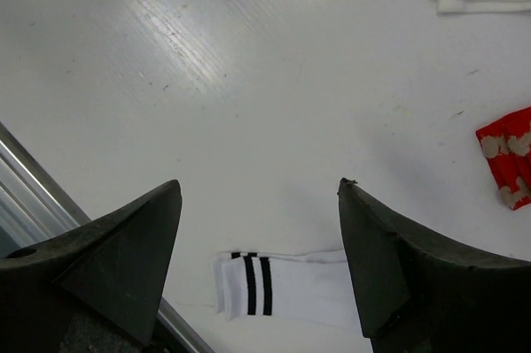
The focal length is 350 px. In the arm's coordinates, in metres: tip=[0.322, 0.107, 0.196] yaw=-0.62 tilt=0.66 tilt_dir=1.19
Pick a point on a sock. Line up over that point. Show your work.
Sock: pixel (313, 292)
Going straight down, the gripper lands at: (302, 119)
Error right in the picture: about 0.016 m
Error up in the picture: about -0.179 m
Picture right, in the arm's axes = (cos(yaw), sin(yaw)) = (cos(-0.62), sin(-0.62)) = (0.814, -0.581)
Picture up, in the arm's axes = (-sin(yaw), cos(yaw)) = (0.581, 0.814)
Move = error right * picture right + error up * picture up = 0.016 * (0.814, -0.581) + (-0.179) * (0.581, 0.814) = (-0.091, -0.155) m
Target = tip + move = (0.322, 0.107) + (-0.091, -0.155) = (0.231, -0.048) m
Distance to move = sqrt((-0.091)^2 + (-0.155)^2) = 0.180 m
Already lined up (within 0.02 m)? 0.180 >= 0.02, so no
